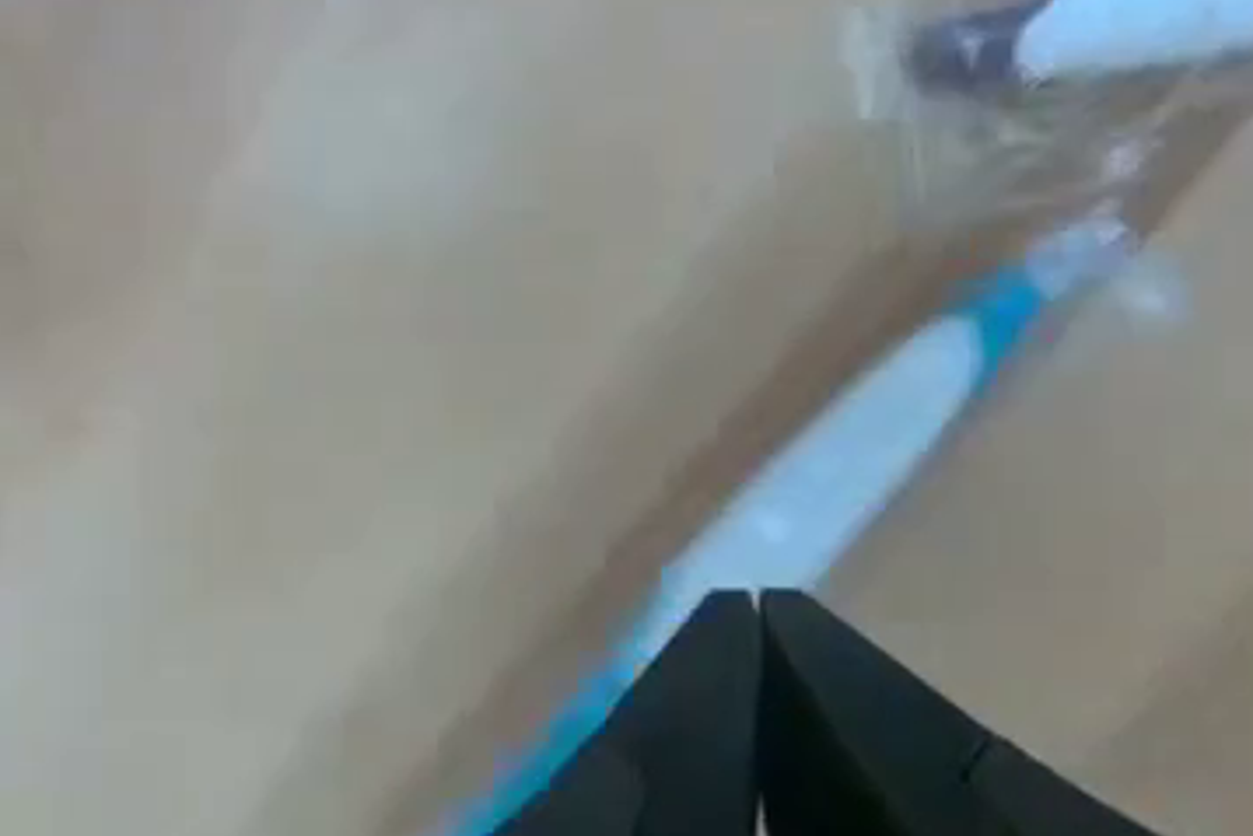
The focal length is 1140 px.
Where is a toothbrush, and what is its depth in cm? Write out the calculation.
Pixel: (813, 498)
Edges: (737, 494), (821, 578)
Size in the image = sqrt((821 - 737)**2 + (578 - 494)**2) = 119 px
Actual size ~ 1.6 cm
Distance from the camera = focal length * actual size / size in the image = 1140 * 1.6 / 119 = 15.3 cm
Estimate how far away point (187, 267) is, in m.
0.134
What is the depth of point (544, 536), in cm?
14.5
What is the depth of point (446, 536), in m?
0.143
